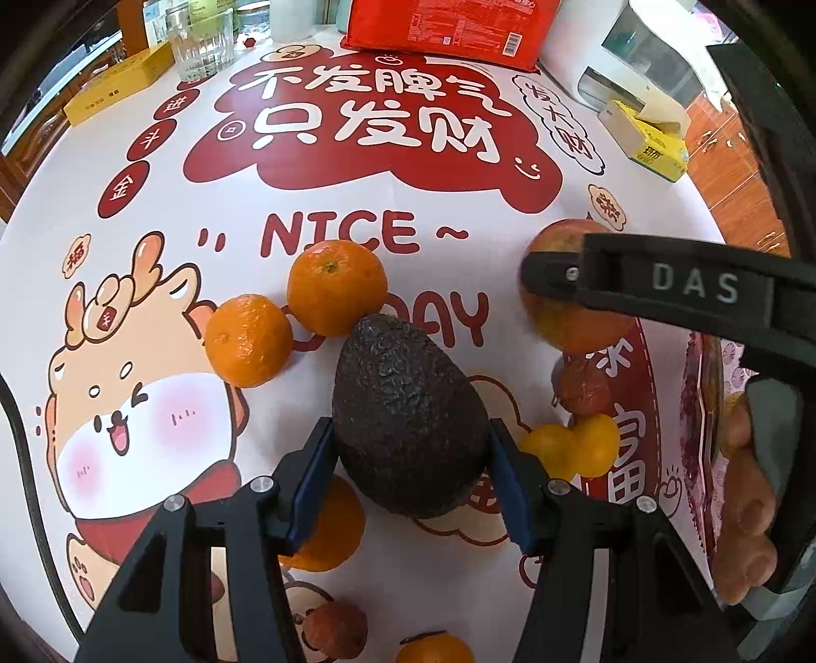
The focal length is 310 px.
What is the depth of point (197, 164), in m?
0.17
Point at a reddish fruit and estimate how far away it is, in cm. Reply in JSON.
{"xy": [582, 387], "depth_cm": 14.9}
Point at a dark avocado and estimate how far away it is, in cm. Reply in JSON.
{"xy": [408, 413], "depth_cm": 9.4}
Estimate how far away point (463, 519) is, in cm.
14.0
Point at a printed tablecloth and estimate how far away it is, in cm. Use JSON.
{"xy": [356, 203], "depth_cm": 18.0}
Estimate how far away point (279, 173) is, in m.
0.18
